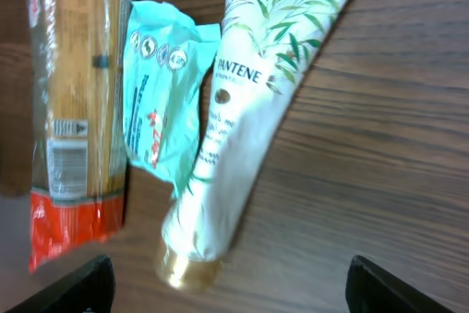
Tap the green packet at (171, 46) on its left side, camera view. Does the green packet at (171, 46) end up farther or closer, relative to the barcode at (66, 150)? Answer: Farther
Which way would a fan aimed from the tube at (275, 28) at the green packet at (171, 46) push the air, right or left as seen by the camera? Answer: Left
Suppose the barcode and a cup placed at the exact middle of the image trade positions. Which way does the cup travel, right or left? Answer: Left
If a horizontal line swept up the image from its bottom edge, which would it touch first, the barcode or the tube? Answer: The barcode
